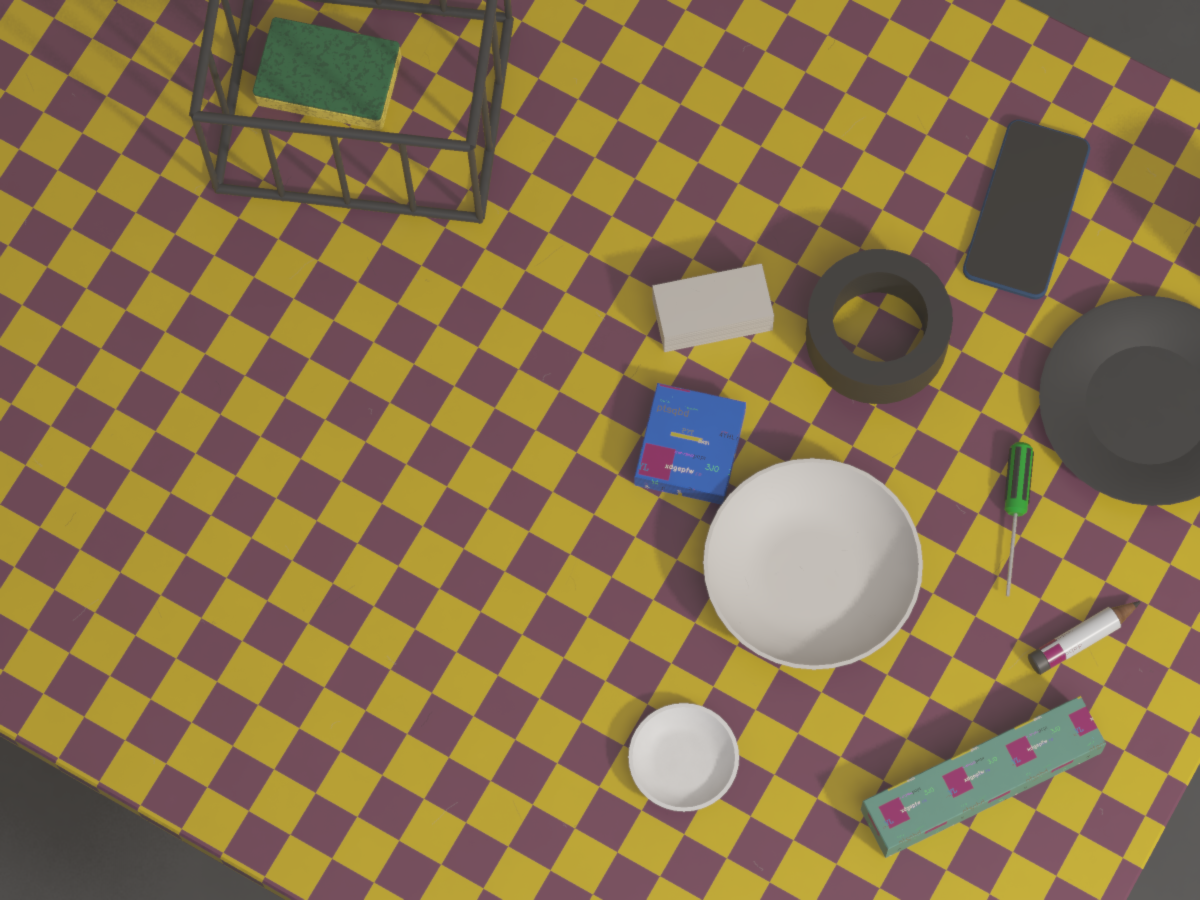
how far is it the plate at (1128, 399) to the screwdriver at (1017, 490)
~0.4 feet
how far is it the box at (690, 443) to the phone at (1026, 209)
~1.1 feet
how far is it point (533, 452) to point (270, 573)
~0.8 feet
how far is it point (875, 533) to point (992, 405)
~0.5 feet
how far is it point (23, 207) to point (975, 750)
~2.9 feet
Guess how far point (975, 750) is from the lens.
Estimated at 9.3 feet.
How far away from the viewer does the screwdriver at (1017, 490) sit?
About 9.5 feet from the camera.
